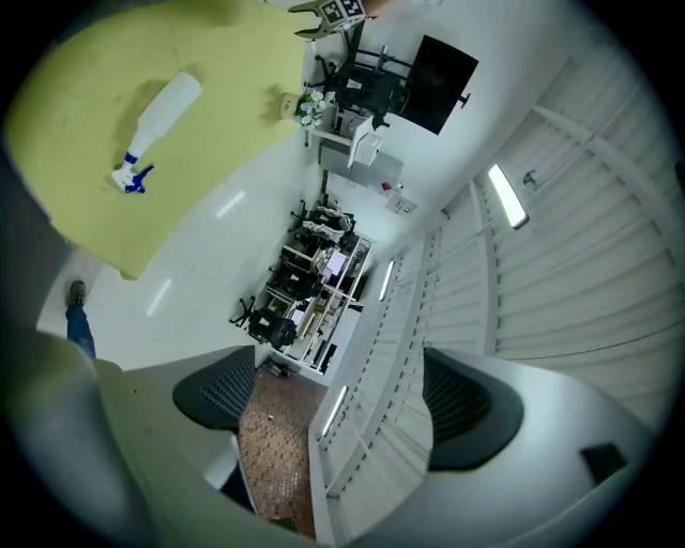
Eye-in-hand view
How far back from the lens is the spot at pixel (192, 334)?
about 152 centimeters
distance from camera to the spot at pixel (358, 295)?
about 515 centimeters
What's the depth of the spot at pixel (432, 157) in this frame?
about 212 centimeters
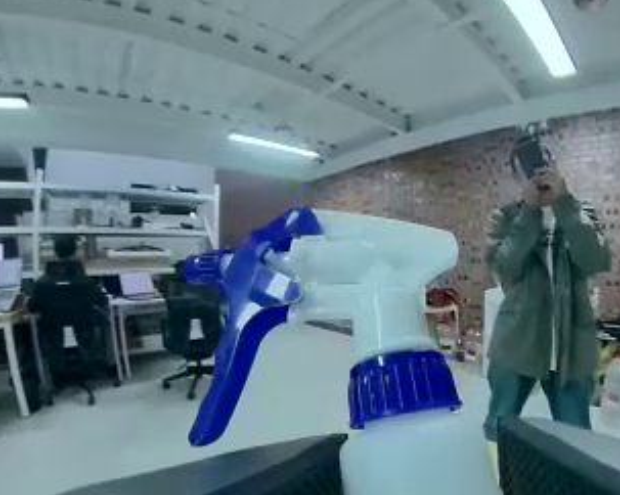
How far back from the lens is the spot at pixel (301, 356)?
about 342 centimeters
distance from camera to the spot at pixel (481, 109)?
about 280 centimeters
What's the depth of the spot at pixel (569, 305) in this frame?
about 68 centimeters
